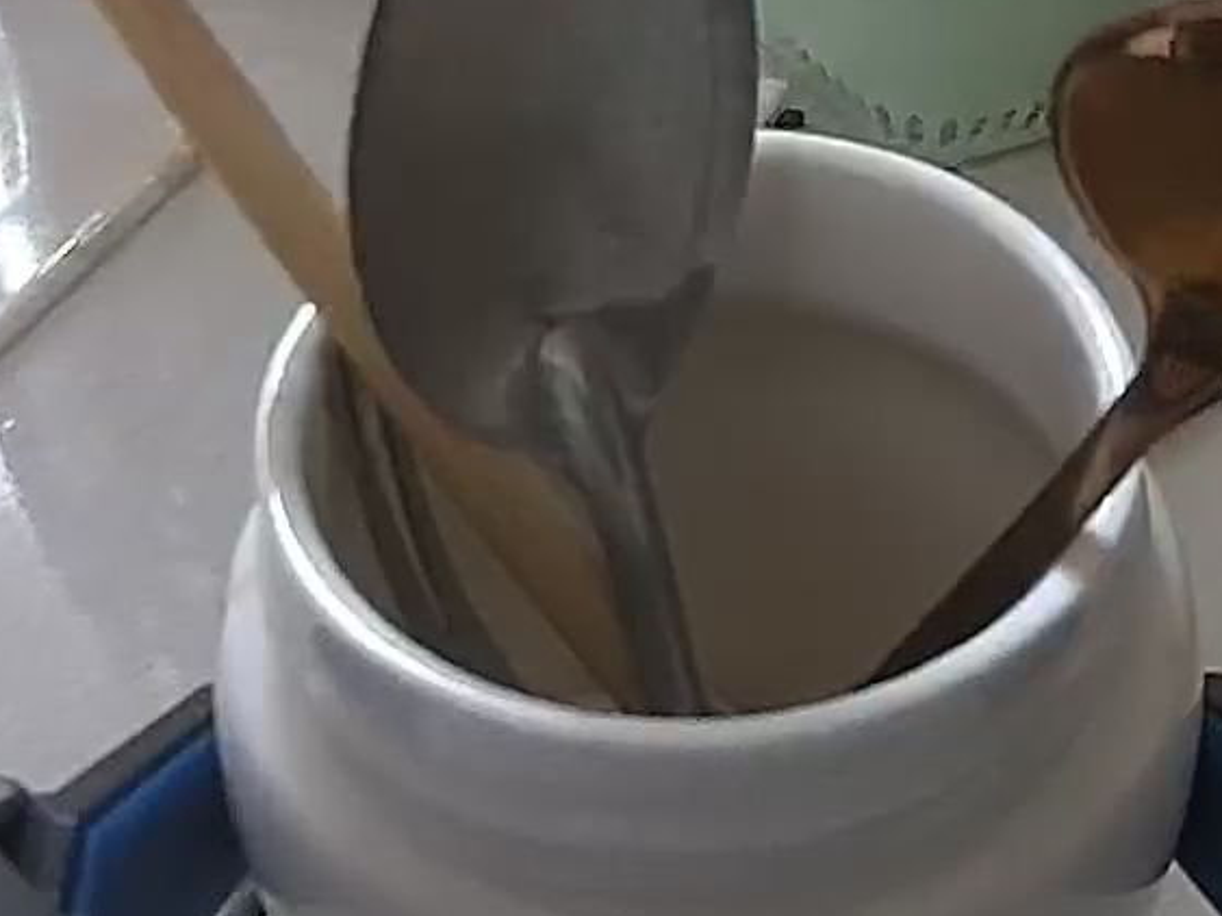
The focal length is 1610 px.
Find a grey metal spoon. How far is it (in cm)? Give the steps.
Position in the image: (552, 94)
Opposite edges: (349, 200), (732, 229)
Span in the image = √((732 - 349)² + (229 - 200)²) = 384 px
Actual span ≈ 2.5 cm
Depth = focal length · actual span / span in the image = 1610 · 2.5 / 384 = 10.5 cm
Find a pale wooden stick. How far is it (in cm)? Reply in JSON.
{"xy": [215, 103], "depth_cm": 10.4}
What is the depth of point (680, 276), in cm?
10.5
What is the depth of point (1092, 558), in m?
0.10
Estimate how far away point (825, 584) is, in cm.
13.8
